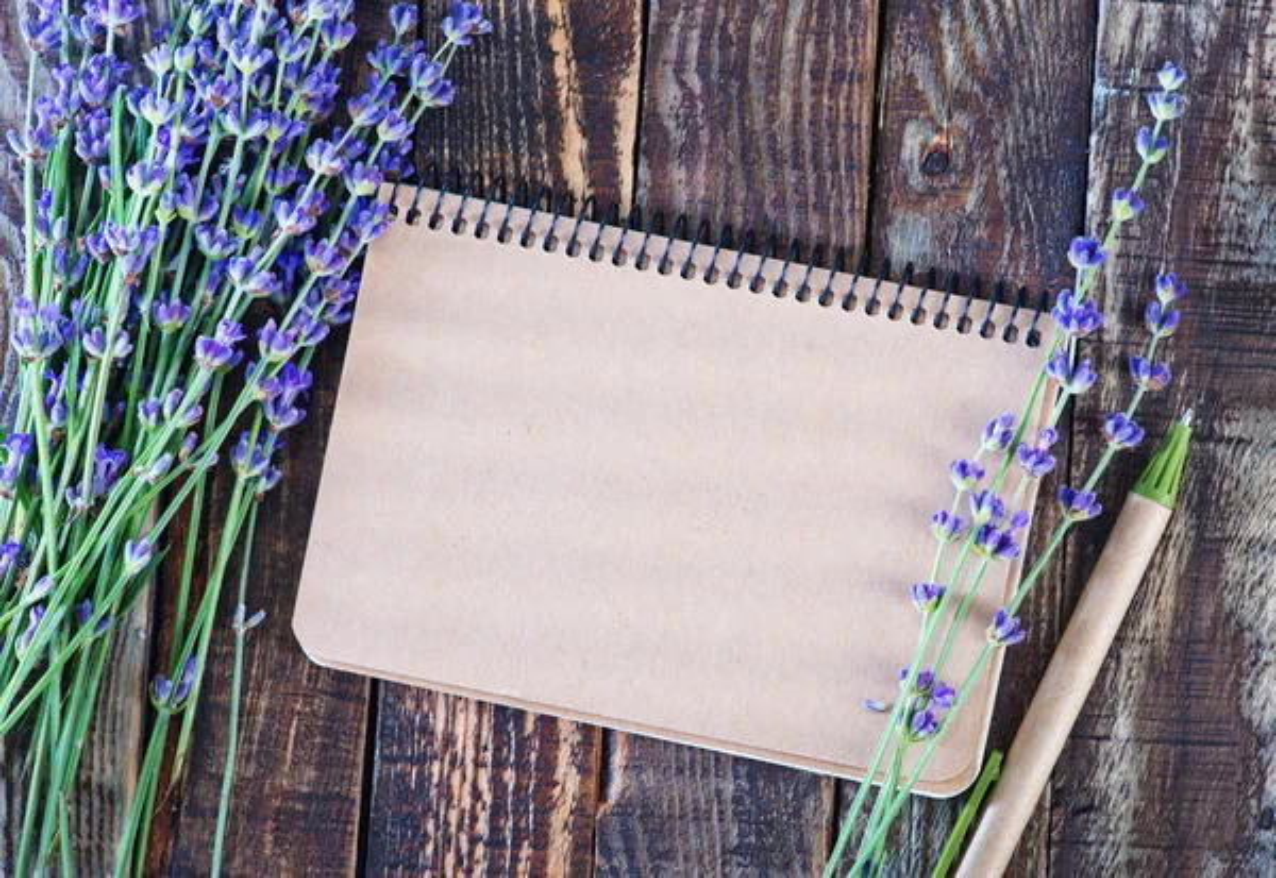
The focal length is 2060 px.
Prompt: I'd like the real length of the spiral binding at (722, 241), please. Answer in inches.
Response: 6.9

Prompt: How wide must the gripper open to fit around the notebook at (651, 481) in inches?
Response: 7.2

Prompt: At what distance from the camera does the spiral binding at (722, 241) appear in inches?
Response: 21.6

